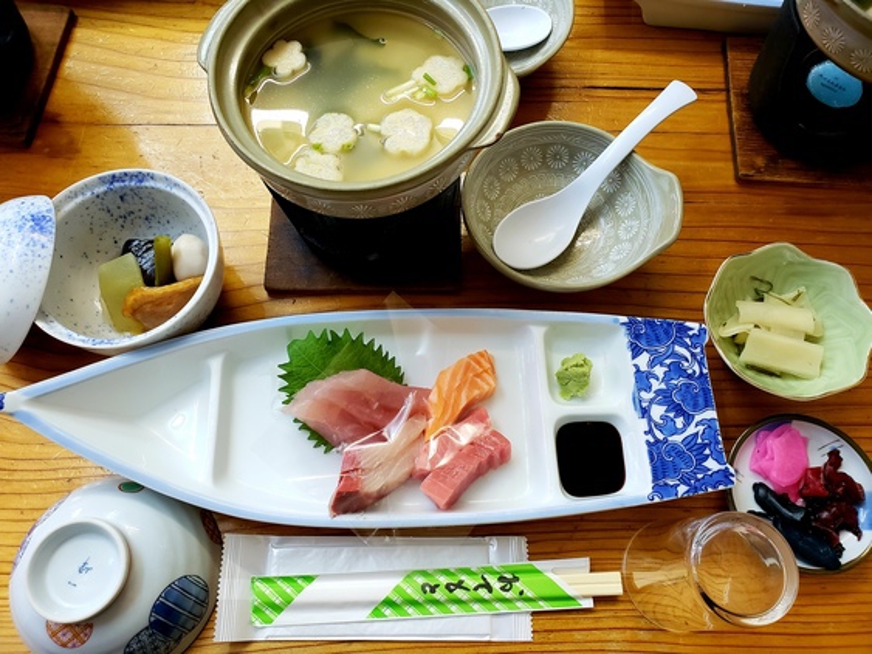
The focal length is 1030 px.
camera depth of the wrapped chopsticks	0.554 m
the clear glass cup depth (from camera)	0.538 m
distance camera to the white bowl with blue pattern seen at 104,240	0.613 m
